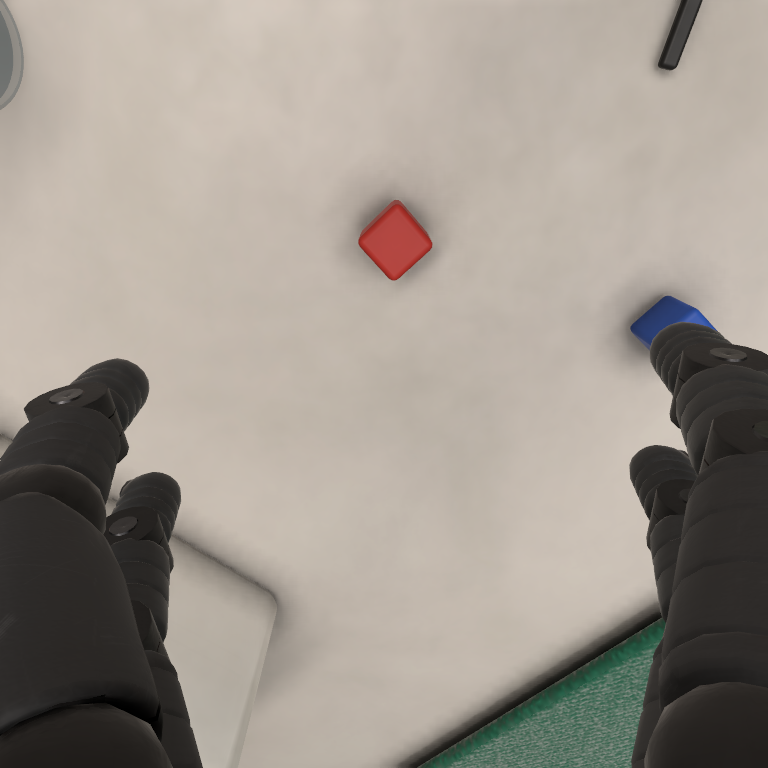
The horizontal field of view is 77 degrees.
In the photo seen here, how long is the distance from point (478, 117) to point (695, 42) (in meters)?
0.15

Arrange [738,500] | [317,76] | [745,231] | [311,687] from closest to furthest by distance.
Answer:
[738,500]
[317,76]
[745,231]
[311,687]

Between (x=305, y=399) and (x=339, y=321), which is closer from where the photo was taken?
(x=339, y=321)

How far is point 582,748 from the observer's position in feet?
1.98

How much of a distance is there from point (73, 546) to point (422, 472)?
0.42 m

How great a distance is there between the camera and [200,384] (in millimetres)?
430

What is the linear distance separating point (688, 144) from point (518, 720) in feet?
2.07

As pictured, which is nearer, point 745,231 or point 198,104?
point 198,104

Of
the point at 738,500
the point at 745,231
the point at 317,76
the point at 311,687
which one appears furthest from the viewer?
the point at 311,687

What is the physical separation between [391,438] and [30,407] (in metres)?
0.36

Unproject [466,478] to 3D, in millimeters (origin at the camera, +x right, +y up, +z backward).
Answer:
(81, -93, -471)

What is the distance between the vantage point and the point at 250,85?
331 mm

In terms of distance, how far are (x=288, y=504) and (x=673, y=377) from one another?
0.43 m

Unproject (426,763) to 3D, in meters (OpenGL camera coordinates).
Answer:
(0.057, -0.511, -0.646)

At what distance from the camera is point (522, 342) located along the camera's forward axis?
1.344 ft

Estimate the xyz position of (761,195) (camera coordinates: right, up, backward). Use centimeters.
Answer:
(28.2, 14.1, -35.8)

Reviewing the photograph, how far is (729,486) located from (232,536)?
509 millimetres

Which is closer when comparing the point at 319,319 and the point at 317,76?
the point at 317,76

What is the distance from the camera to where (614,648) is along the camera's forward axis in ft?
1.79

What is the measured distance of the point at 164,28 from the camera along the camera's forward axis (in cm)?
31.8

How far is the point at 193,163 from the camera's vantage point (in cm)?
35.3

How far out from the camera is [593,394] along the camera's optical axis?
0.43m

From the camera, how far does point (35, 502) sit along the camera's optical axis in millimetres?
68
